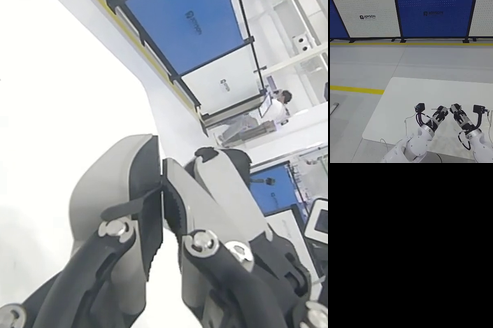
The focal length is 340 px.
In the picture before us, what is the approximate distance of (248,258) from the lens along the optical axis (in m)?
0.088

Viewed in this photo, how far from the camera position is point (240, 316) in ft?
0.242

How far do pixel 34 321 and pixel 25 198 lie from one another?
0.240 meters

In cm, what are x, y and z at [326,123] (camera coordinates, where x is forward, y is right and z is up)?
(309.3, 156.4, 38.7)

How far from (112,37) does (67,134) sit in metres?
2.157

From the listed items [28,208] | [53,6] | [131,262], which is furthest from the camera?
[53,6]

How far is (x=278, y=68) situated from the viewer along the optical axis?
14.083ft

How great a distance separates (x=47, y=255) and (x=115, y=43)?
2.319 meters

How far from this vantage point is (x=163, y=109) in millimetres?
2974

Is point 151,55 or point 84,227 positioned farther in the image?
point 151,55

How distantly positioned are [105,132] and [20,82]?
0.168 m

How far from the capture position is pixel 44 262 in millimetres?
287

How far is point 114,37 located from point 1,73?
2227 mm

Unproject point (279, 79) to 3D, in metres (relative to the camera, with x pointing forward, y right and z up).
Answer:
(4.426, 1.602, 1.176)

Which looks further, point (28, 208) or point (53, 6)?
point (53, 6)

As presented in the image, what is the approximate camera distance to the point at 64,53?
17.66 inches

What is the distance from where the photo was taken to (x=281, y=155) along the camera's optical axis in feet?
10.969

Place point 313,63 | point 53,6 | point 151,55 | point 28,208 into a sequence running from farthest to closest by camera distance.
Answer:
point 313,63, point 151,55, point 53,6, point 28,208

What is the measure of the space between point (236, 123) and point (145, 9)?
1937 millimetres

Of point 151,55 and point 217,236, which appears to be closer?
point 217,236

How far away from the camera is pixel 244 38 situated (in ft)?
10.210

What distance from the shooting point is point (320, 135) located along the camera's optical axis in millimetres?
3109

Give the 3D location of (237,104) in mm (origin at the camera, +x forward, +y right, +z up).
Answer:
(4054, 935, 765)
